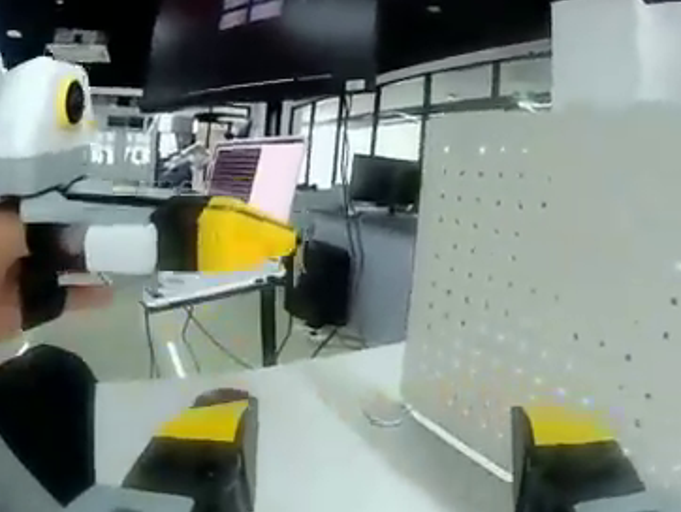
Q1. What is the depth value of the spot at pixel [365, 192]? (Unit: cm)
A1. 295.9 cm

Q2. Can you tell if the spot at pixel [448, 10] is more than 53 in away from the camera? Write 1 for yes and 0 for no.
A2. 1

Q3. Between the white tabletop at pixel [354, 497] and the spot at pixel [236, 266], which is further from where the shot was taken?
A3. the white tabletop at pixel [354, 497]

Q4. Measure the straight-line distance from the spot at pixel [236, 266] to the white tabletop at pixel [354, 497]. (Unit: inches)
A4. 11.2 in

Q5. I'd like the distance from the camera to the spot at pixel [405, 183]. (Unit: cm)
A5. 295.3 cm

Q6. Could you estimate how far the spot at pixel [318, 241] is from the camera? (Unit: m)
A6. 2.692 m

